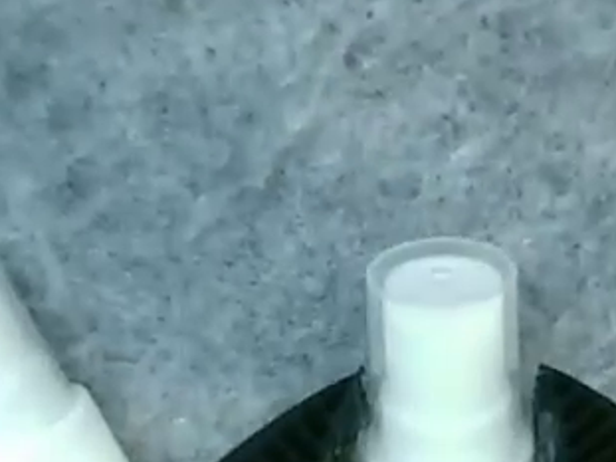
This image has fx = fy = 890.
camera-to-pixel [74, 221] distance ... 12.0cm
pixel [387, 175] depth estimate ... 11.2cm
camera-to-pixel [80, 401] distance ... 12.4cm
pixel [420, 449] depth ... 11.2cm
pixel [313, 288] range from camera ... 12.0cm
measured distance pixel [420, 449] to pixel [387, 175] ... 3.5cm
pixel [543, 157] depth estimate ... 10.8cm
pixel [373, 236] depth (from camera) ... 11.6cm
